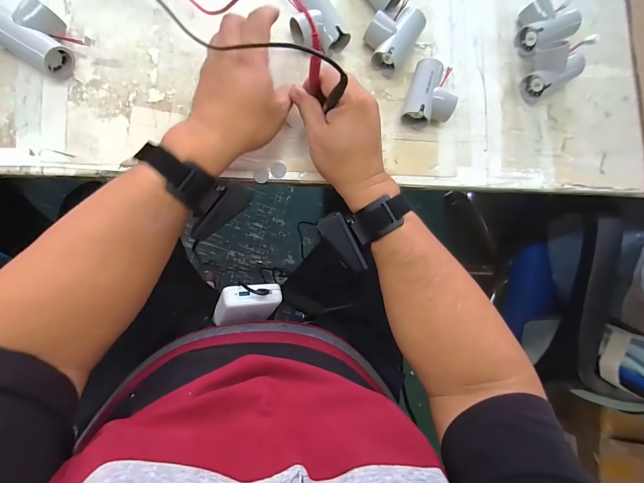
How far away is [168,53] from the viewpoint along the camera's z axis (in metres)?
0.360

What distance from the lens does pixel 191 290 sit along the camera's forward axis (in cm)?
63.2

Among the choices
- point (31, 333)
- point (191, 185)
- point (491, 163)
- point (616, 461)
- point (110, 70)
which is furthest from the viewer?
point (616, 461)

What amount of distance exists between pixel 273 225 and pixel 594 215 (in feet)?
2.795

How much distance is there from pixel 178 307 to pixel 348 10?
1.843 ft

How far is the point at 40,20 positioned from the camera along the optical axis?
314 mm

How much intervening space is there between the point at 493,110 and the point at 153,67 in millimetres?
420

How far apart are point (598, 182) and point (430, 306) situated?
0.341 metres

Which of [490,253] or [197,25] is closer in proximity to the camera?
[197,25]

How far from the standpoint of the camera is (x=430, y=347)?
30.5cm

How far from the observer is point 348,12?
39.6 cm

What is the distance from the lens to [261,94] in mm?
293

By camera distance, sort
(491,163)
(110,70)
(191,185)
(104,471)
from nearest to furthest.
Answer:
(104,471) < (191,185) < (110,70) < (491,163)

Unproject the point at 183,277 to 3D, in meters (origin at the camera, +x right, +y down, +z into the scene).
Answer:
(-0.265, 0.070, 0.605)

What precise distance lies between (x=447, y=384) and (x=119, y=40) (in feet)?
1.643

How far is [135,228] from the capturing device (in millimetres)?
257

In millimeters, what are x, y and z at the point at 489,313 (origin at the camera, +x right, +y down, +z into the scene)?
(155, 67, 293)

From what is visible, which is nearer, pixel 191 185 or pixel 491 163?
pixel 191 185

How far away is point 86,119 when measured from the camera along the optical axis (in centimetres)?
34.5

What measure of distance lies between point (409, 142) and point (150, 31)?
326mm

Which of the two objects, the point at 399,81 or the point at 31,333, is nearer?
the point at 31,333

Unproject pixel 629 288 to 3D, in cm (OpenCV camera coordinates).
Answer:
(55.1, 8.3, 56.6)

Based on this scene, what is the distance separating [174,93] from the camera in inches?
14.19
